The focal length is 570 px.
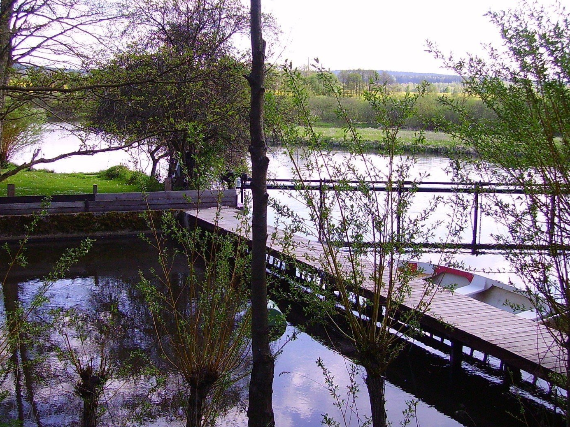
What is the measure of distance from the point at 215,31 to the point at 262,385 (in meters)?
11.3

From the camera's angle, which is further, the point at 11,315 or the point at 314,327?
the point at 314,327

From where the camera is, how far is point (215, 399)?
4.33 metres

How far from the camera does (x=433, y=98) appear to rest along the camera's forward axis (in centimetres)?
438

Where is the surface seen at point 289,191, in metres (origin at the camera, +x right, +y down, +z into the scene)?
(0.04, -0.21, 5.53)

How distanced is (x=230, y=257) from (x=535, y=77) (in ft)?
12.1

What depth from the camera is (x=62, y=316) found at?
512cm

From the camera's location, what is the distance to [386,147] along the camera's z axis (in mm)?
4055

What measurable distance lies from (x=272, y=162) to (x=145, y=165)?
4.09 meters

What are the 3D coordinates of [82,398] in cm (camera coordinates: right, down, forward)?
(-155, 142, 438)

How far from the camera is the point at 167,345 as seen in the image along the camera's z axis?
7061mm

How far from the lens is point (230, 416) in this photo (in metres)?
5.51

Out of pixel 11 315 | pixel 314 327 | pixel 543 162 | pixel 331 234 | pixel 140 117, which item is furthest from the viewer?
pixel 140 117

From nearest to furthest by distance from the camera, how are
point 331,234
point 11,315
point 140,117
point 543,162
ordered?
point 543,162 < point 331,234 < point 11,315 < point 140,117

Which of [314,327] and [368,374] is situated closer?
[368,374]

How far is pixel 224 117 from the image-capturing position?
183 inches

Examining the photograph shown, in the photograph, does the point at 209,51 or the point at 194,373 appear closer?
the point at 194,373

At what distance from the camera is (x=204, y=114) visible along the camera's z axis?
10.9 meters

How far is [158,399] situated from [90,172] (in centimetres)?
1627

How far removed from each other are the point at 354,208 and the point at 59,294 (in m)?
6.50

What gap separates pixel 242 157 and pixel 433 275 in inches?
420

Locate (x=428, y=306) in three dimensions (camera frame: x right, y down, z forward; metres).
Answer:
(1.07, 0.69, 4.31)

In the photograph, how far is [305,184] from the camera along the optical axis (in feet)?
15.4
